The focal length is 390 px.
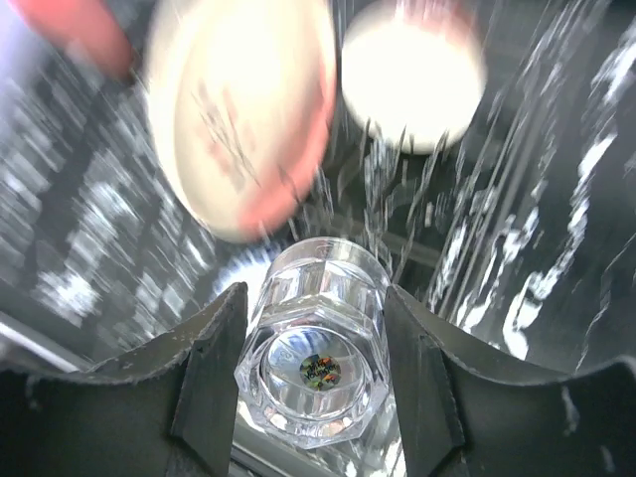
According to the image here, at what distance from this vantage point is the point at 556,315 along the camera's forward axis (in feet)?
1.122

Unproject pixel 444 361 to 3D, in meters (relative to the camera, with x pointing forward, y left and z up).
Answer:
(0.078, -0.025, -0.024)

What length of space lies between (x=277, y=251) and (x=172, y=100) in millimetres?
214

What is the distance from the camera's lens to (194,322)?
0.104 m

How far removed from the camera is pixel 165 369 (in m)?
0.072

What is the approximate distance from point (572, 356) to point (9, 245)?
669mm

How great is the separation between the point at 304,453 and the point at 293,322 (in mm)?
309

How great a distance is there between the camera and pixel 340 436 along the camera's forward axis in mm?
132

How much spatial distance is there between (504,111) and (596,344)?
0.760ft

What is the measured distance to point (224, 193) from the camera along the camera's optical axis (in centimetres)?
30.4

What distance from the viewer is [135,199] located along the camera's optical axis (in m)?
0.478

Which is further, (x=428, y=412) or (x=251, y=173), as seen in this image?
(x=251, y=173)

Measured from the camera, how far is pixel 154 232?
462 millimetres

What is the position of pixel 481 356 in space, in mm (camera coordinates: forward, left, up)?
(79, -32, -23)

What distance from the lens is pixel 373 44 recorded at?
0.981 feet

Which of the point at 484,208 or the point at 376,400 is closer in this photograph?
the point at 376,400

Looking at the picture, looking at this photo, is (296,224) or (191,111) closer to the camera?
(191,111)

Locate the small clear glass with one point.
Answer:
(316, 298)
